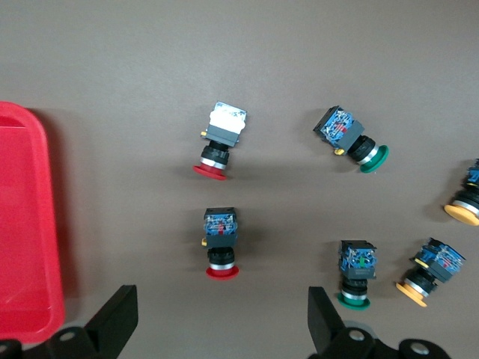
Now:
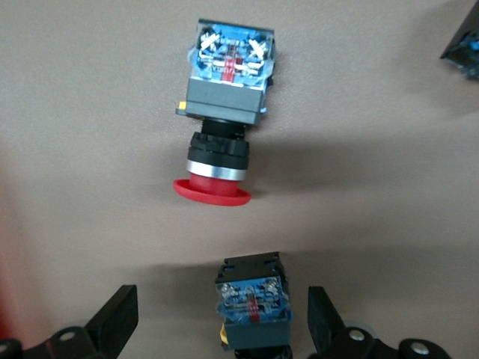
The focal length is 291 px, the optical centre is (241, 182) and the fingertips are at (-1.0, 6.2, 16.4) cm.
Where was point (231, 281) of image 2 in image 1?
[212, 214]
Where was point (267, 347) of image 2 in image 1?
[224, 248]
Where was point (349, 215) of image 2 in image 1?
[267, 193]
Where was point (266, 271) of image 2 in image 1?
[228, 212]
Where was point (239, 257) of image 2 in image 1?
[214, 208]
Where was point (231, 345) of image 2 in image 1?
[208, 246]
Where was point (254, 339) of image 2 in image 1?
[219, 243]
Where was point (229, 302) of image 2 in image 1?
[210, 224]
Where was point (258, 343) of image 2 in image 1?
[220, 245]
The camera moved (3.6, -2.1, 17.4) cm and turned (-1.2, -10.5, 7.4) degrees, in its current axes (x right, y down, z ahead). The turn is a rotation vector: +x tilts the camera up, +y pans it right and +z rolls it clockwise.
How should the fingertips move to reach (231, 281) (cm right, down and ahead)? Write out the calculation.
Match in image 1: (212, 214)
Lens distortion: small
With the camera's turn undone = (212, 214) rotated by (1.2, 10.5, -7.4) degrees = (269, 208)
Parallax in y = 208 - 281 = -73 px
Pixels from centre = 208 - 182 = 26 px
Depth = (focal length × move down - pixels from centre × move ahead) / parallax = (291 × (-2.1) - 26 × 17.4) / (-73) = (-611.1 - 452.4) / (-73) = -1063.5 / (-73) = 14.6 cm
Right of the camera = (x - centre x) × depth / focal length = (231 - 241) × 14.6 / 291 = -0.5 cm
Down from the camera = (y - centre y) × depth / focal length = (281 - 182) × 14.6 / 291 = 5.0 cm
From the fingertips = (right, down, depth) - fingertips = (-0.5, 5.0, 14.6) - (-1.0, 6.2, 16.4) = (0.5, -1.2, -1.8) cm
Between the fingers? maybe
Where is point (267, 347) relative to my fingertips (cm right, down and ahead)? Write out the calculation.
Match in image 1: (224, 248)
Lens distortion: small
With the camera's turn undone = (224, 248) rotated by (1.2, 10.5, -7.4) degrees = (286, 240)
Parallax in y = 240 - 347 = -107 px
Pixels from centre = 240 - 182 = 58 px
Depth = (focal length × move down - pixels from centre × move ahead) / parallax = (291 × (-2.1) - 58 × 17.4) / (-107) = (-611.1 - 1009.2) / (-107) = -1620.3 / (-107) = 15.1 cm
Right of the camera = (x - centre x) × depth / focal length = (267 - 241) × 15.1 / 291 = 1.3 cm
Down from the camera = (y - centre y) × depth / focal length = (347 - 182) × 15.1 / 291 = 8.6 cm
From the fingertips = (right, down, depth) - fingertips = (1.3, 8.6, 15.1) - (-1.0, 6.2, 16.4) = (2.3, 2.4, -1.3) cm
Between the fingers? no
